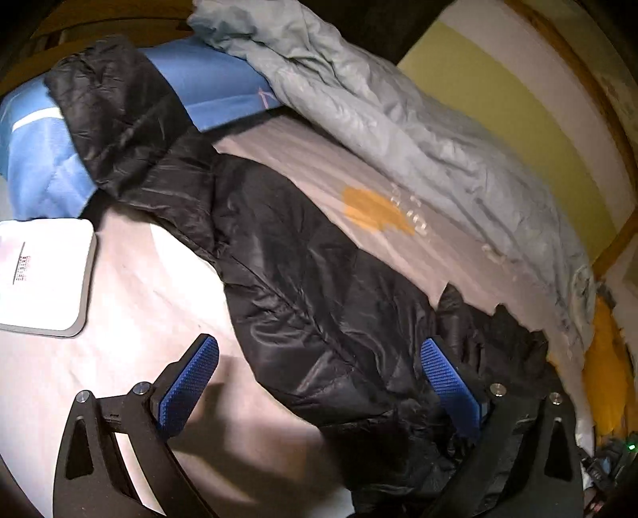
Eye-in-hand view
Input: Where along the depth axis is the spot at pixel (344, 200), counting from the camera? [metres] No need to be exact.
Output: approx. 0.32 m
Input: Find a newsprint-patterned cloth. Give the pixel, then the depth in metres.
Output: I can't answer that: there isn't a newsprint-patterned cloth in the photo.
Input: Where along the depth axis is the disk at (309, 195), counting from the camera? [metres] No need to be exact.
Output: I don't see the disk anywhere in the frame.
